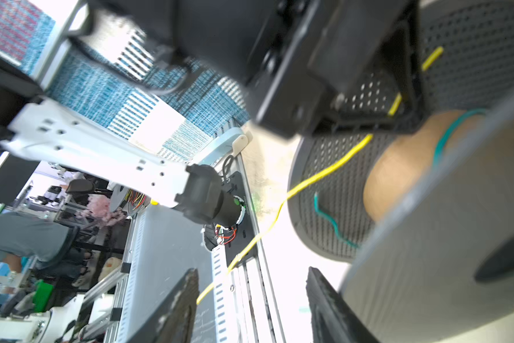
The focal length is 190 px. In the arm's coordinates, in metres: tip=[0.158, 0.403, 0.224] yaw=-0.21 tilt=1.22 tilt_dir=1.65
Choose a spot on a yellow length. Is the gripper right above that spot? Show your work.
Yellow length: pixel (356, 149)
Going straight down, the gripper lands at: (361, 307)
Error right in the image ≈ 0.064 m (measured parallel to the ground, though from here the point appears left of the landing spot)
Error up in the image ≈ 0.062 m
Image right, in the arm's axes = (cos(yaw), sin(yaw)) = (cos(-0.21), sin(-0.21)) = (0.978, -0.208)
Image up, in the arm's axes = (-sin(yaw), cos(yaw)) = (0.208, 0.978)
Move = error right * image right + error up * image up = 0.064 * (0.978, -0.208) + 0.062 * (0.208, 0.978) = (0.075, 0.047) m
Target = tip + move = (0.158, 0.403) + (0.075, 0.047) = (0.233, 0.450) m
Length of the move = sqrt(0.075^2 + 0.047^2) = 0.089 m
Lined up (within 0.02 m)? 0.089 >= 0.02, so no
